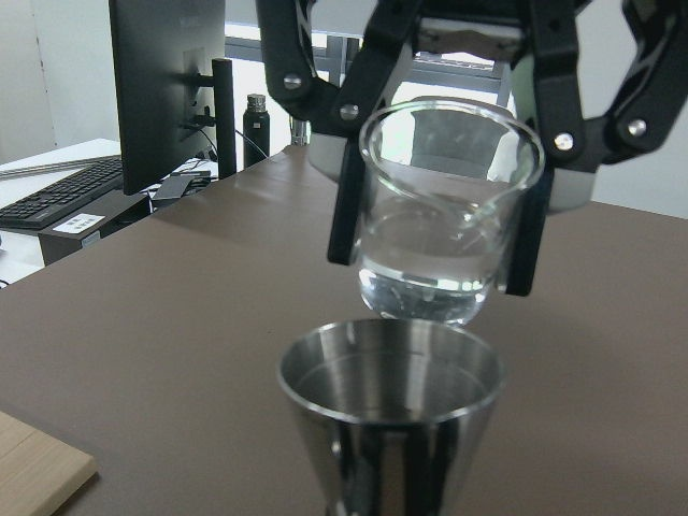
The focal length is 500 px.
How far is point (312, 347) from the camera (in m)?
0.108
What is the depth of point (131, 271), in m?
0.704
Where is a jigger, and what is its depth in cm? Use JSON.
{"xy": [392, 397], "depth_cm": 11.6}
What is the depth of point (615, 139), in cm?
14.3
